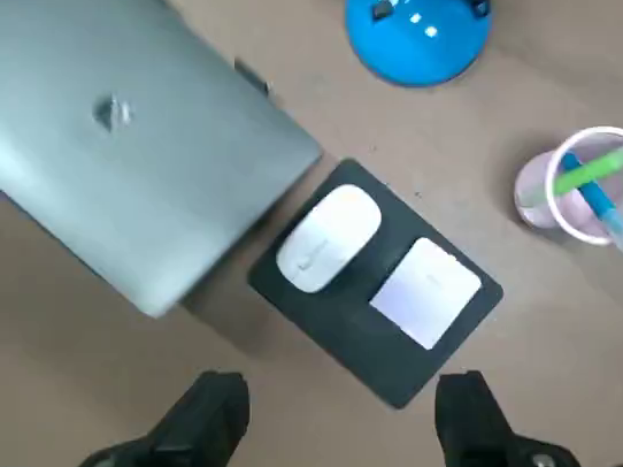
Prompt: When the laptop near (127, 134) and the mouse near (330, 239) are slid together sideways, which edge of the mouse near (330, 239) makes contact, right or left?
[a] left
[b] right
Response: [a]

Prompt: Scanning the photo from top to bottom, do you reach the laptop near (127, 134) after the phone near (425, 290)?
[a] no
[b] yes
Response: [a]

Prompt: If I put my fingers on the right side of the pink cup near (537, 190), from the camera's view, are they between the pink cup near (537, 190) and the laptop near (127, 134)?
[a] yes
[b] no
Response: [b]

Prompt: Suppose the picture is mirrored top-to-bottom. Is the pink cup near (537, 190) then to the right or left of the blue lamp near (414, 18)?
[a] left
[b] right
Response: [b]

Prompt: To stack the mouse near (330, 239) on top of the phone near (425, 290), which way across the picture must the mouse near (330, 239) be moved, right or left?
[a] right
[b] left
Response: [a]

